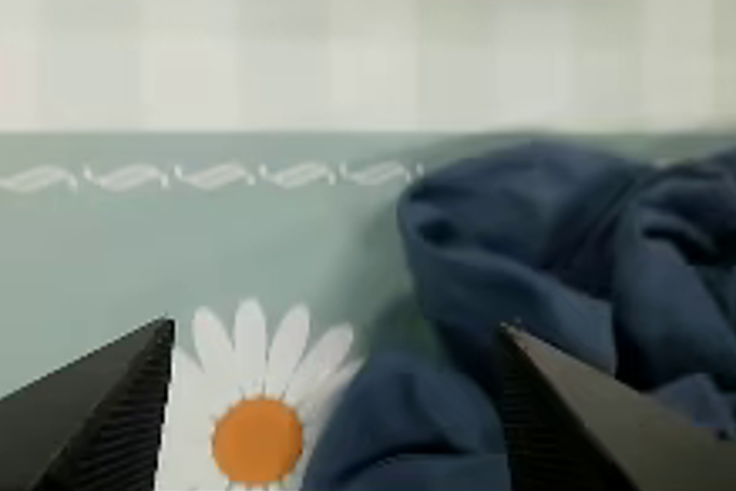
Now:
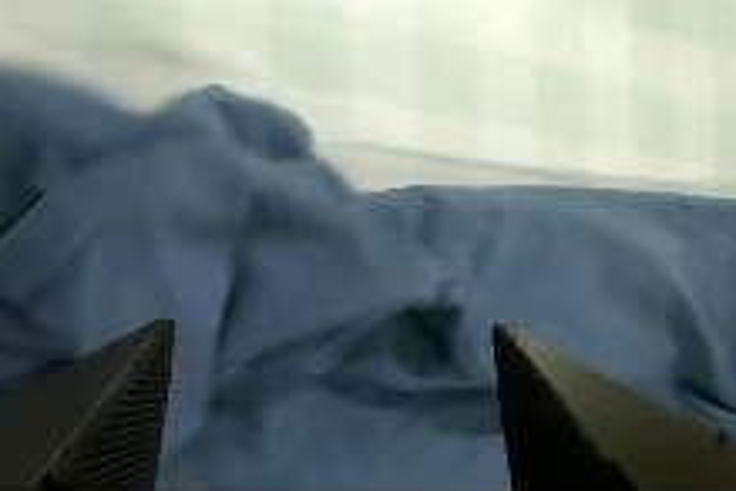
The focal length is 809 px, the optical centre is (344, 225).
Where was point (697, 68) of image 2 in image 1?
out of view
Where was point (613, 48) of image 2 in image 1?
out of view
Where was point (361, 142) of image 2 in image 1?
out of view
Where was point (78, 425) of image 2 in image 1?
on the gripper
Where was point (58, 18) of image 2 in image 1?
out of view
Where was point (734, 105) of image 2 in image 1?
out of view
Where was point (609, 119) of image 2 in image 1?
out of view
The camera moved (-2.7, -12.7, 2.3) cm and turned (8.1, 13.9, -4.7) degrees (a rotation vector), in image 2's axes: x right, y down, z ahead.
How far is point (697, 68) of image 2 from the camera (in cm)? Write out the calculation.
Same point in image 1: out of view, so can't triangulate
Depth: about 52.0 cm
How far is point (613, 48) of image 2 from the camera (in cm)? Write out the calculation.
Same point in image 1: out of view, so can't triangulate
Depth: about 48.1 cm
